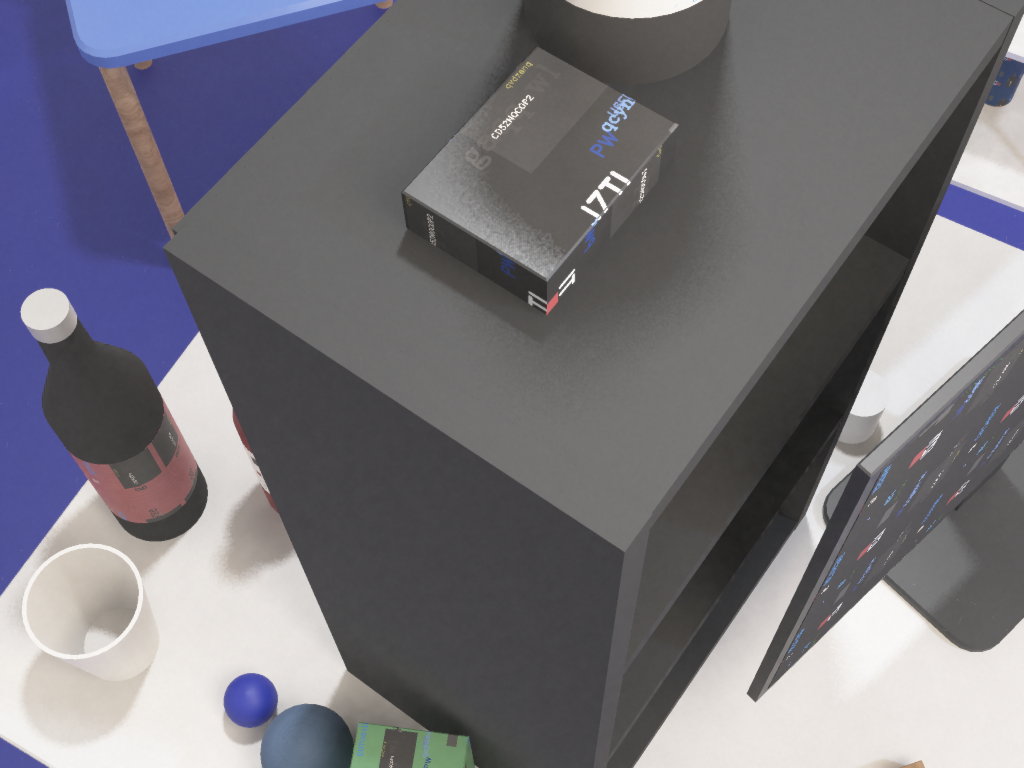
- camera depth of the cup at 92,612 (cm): 108.6
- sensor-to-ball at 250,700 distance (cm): 102.8
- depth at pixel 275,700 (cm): 104.2
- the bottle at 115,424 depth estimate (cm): 95.9
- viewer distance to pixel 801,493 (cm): 106.4
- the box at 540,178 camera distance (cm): 53.4
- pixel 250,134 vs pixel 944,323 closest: pixel 944,323
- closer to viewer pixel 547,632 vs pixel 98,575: pixel 547,632
